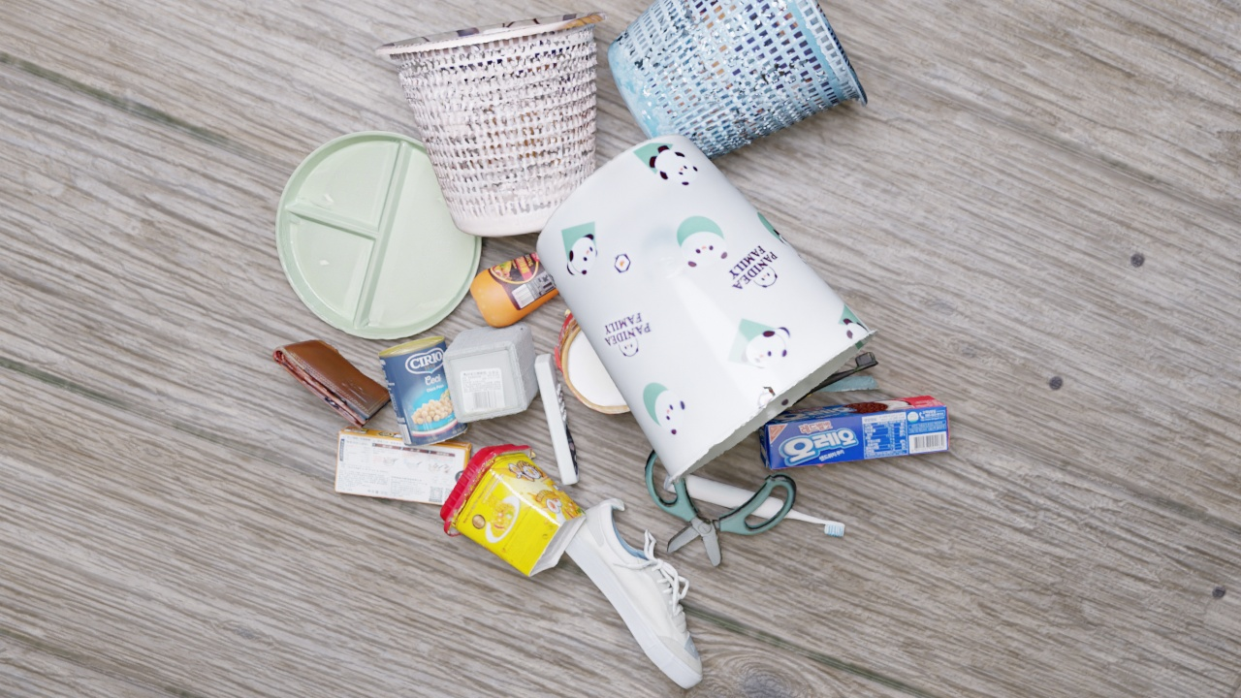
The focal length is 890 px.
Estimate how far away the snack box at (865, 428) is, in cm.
101.8
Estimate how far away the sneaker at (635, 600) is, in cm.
104.5
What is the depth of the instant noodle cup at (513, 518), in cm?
99.3
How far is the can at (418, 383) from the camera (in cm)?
100.3
